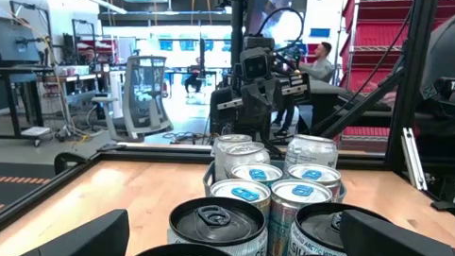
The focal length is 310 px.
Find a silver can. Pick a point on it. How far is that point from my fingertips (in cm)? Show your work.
Where the fingertips would meet: at (242, 221), depth ≈ 11.0 cm
Silver can: at (312, 173), depth ≈ 31.1 cm
Ahead = object depth - fingertip depth = 31.1 - 11.0 = 20.1 cm
Right of the fingertips ≈ 9.1 cm
Down from the fingertips ≈ -1.4 cm
Straight-line distance = sqrt(ahead^2 + right^2 + down^2) = sqrt(20.1^2 + 9.1^2 + (-1.4)^2) = 22.1 cm
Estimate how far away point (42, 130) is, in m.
4.12
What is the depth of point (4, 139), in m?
4.06
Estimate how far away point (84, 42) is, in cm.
490.3
